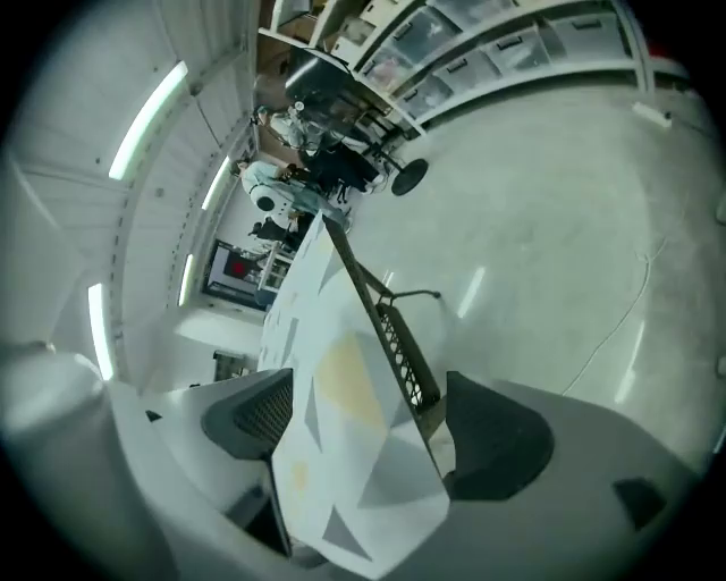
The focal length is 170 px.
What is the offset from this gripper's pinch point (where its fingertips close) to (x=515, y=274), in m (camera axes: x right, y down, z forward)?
(0.597, -0.116, 0.426)

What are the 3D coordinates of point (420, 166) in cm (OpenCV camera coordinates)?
(51.2, -111.0, 129.4)

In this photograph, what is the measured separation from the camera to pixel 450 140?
1058mm

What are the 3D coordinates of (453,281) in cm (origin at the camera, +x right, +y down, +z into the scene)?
(45.1, -4.2, 79.9)

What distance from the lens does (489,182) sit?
0.711 metres

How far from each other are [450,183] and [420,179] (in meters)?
0.394

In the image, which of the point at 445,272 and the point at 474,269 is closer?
the point at 474,269

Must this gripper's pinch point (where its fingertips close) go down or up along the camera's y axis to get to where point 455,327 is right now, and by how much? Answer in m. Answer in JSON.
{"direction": "down", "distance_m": 0.115}

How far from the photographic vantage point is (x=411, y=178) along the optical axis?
1368mm

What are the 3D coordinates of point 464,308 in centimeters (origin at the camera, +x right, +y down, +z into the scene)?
(45.7, 8.0, 70.5)

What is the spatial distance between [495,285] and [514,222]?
0.293m

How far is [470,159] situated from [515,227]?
0.675 meters

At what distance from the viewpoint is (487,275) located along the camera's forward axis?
2.117ft

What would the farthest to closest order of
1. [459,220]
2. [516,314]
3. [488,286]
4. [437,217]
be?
[437,217], [459,220], [488,286], [516,314]

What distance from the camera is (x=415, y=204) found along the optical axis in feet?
4.190

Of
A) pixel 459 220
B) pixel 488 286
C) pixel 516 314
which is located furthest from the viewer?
pixel 459 220

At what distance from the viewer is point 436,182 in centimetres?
111.9

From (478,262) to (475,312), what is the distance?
9.20 inches

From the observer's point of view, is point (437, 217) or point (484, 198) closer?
point (484, 198)

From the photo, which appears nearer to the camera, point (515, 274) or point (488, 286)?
point (515, 274)

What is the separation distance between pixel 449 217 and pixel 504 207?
1.108 ft

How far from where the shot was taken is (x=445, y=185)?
40.19 inches

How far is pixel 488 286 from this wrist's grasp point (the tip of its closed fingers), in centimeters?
75.0

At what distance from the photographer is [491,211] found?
0.681 metres

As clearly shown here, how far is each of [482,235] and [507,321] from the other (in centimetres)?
42.6

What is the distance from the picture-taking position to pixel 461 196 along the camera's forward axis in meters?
0.879
